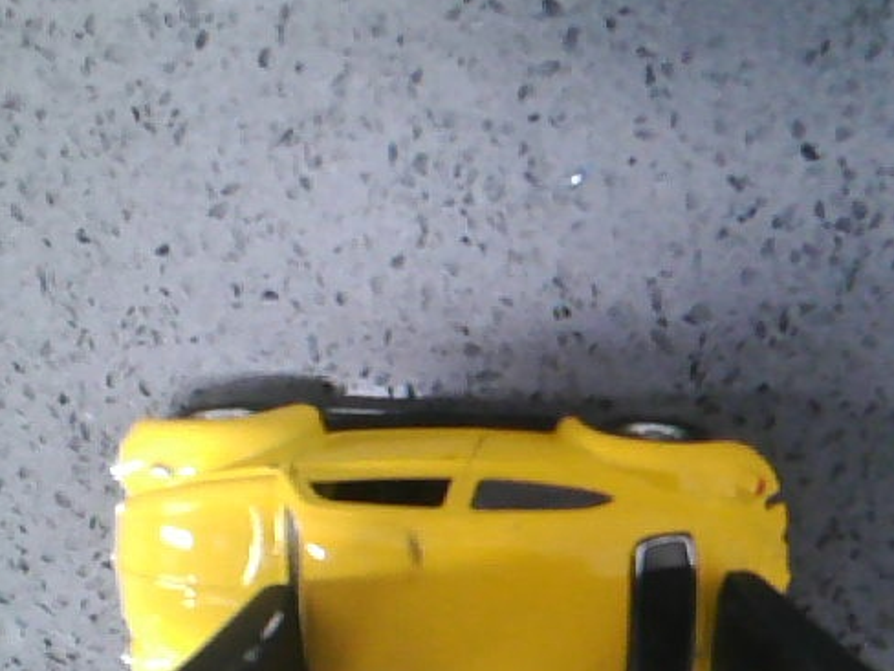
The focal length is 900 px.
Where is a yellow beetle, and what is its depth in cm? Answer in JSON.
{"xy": [506, 580], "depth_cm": 11.0}
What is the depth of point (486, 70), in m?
0.139
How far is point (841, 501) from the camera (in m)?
0.144
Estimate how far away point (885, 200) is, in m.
0.136
